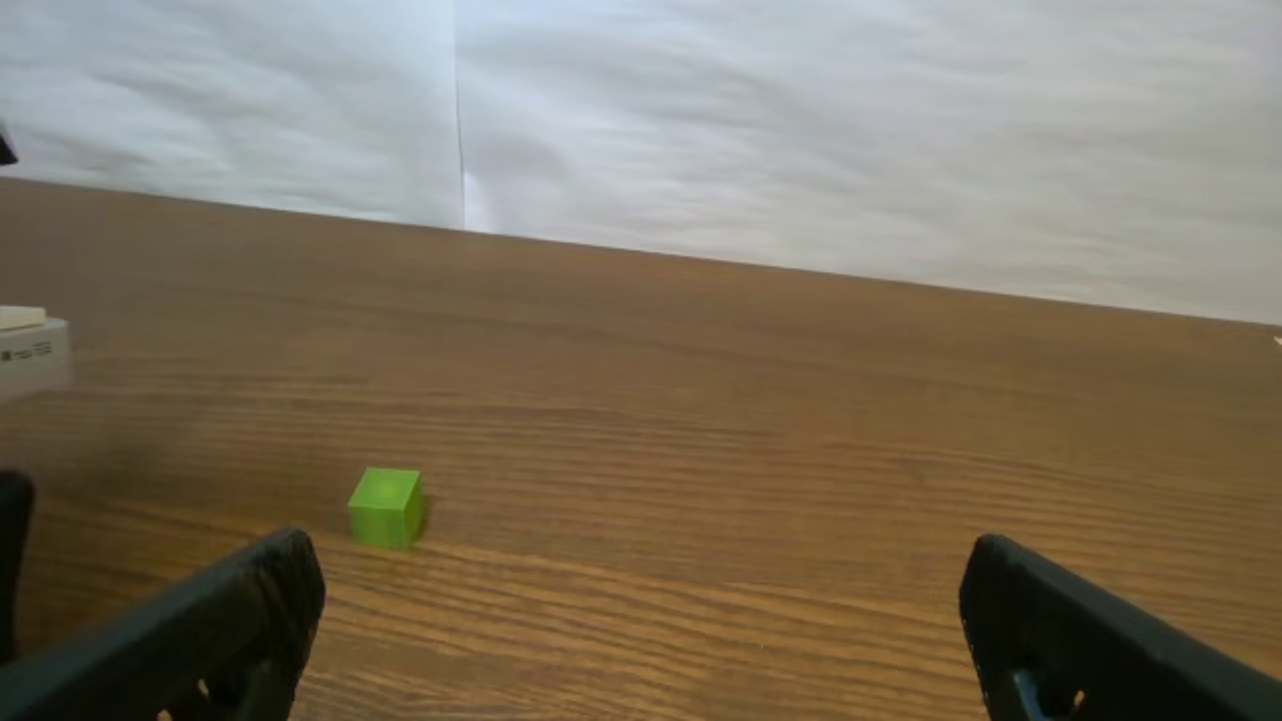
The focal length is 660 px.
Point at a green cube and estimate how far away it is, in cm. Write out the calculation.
Pixel: (387, 507)
Edge pixels: (386, 469), (386, 545)
Apparent span = 545 - 469 = 76 px
Actual span: about 3.6 cm
Distance = focal length * actual span / apparent span = 660 * 3.6 / 76 = 31.3 cm
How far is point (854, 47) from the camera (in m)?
0.520
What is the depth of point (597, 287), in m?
0.563
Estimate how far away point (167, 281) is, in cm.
51.4
